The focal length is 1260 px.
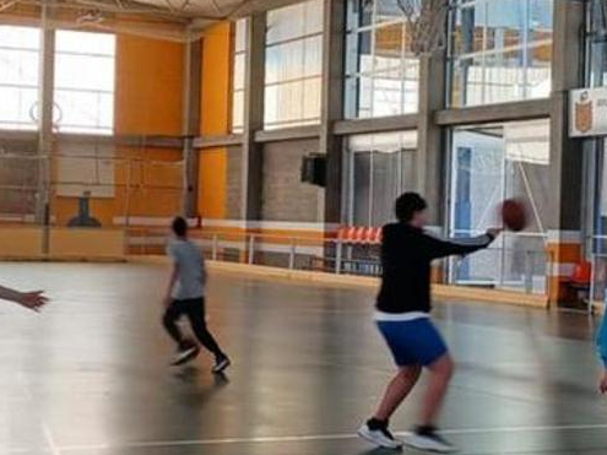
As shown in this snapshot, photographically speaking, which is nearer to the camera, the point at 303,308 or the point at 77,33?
the point at 303,308

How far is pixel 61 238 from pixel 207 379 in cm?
3010

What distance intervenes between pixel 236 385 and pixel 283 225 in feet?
88.5

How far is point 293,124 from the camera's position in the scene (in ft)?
127

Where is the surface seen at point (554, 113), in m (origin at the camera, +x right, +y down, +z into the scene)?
(5.37, -2.45, 27.12)

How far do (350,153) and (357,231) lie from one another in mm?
3178

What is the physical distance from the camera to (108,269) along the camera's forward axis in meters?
36.6

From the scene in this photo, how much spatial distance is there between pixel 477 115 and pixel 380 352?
15.5m

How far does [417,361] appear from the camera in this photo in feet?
27.9

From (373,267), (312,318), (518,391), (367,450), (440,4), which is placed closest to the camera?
(367,450)

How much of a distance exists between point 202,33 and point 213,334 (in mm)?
28541

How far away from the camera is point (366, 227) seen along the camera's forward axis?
3483 centimetres

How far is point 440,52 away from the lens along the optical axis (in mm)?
31074

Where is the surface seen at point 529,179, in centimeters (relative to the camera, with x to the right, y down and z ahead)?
(517, -110, 2907)

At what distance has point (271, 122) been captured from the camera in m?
40.1

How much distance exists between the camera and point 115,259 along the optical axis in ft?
138

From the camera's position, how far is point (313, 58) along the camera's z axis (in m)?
37.6

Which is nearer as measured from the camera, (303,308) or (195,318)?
(195,318)

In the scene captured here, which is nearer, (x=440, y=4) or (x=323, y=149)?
(x=440, y=4)

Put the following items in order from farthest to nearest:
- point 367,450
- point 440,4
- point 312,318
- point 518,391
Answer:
point 440,4 > point 312,318 > point 518,391 > point 367,450

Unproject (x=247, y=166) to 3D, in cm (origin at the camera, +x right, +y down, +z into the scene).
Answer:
(-181, -196, 4009)

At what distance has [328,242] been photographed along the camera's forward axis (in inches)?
1413

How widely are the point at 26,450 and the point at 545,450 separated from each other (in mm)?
3565
